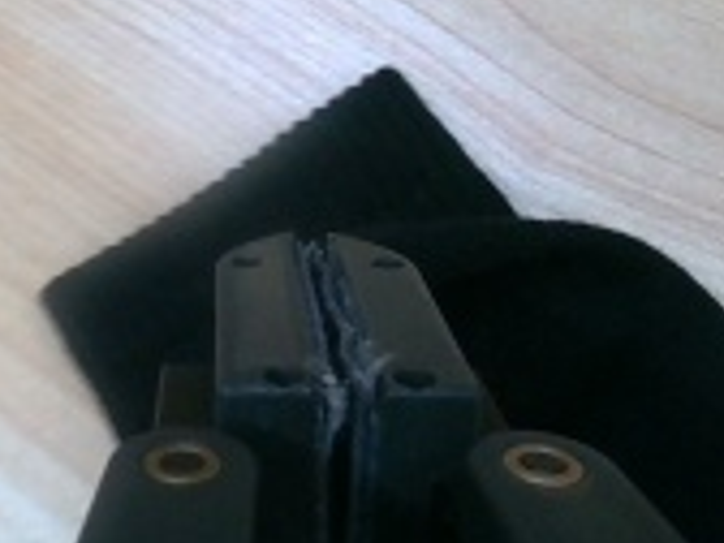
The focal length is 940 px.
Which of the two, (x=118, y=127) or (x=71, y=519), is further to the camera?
(x=118, y=127)

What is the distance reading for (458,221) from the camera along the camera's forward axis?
15.1 cm

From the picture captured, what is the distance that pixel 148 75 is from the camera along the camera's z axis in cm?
17.0

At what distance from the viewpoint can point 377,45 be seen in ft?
0.56

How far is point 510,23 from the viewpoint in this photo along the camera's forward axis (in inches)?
6.65

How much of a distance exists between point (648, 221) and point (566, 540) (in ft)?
0.33

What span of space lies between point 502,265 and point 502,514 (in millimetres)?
71

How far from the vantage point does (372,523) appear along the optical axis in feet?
0.26

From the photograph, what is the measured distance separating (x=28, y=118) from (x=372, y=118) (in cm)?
6.4

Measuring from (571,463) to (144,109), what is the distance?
4.62 inches

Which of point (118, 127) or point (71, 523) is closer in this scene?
point (71, 523)

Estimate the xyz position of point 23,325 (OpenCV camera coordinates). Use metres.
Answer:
(-0.059, 0.009, 0.157)

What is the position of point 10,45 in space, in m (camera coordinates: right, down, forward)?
(-0.068, -0.044, 0.174)

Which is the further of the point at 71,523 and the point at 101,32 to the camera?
the point at 101,32

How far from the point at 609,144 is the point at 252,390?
0.10 metres

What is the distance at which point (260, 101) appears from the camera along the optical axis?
0.549 ft

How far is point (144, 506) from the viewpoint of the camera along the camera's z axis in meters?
0.07

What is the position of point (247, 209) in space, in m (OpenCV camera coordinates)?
(-0.020, -0.011, 0.160)

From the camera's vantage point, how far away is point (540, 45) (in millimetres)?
168

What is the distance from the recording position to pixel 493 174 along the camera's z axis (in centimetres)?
16.1
